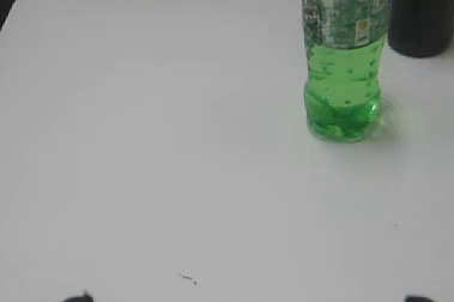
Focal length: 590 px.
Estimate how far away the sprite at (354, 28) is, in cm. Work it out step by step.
Real size ~ 5.6 cm
Edges: (303, 28), (387, 28)
Size in the image = 387 - 303 = 84 px
Depth = focal length * real size / size in the image = 590 * 5.6 / 84 = 39.3 cm
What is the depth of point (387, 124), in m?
0.486
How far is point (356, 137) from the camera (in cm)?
47.2
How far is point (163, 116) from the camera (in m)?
0.518
